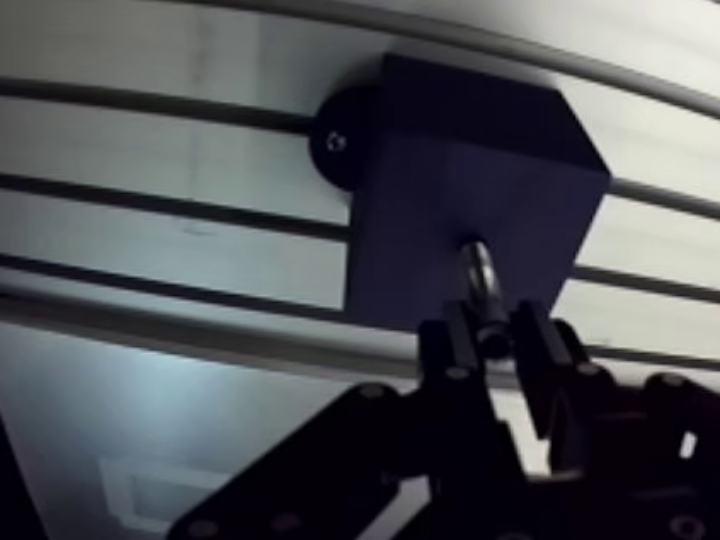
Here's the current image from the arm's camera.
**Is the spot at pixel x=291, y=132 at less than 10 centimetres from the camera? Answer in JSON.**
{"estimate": false}

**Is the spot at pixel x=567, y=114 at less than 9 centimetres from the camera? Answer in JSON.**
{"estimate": false}

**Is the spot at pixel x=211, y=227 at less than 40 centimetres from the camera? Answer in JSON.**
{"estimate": true}

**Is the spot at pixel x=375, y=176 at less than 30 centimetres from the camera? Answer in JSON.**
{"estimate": true}

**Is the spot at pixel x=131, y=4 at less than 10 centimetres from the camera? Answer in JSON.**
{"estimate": false}

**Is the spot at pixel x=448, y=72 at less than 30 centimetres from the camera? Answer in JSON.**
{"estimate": true}

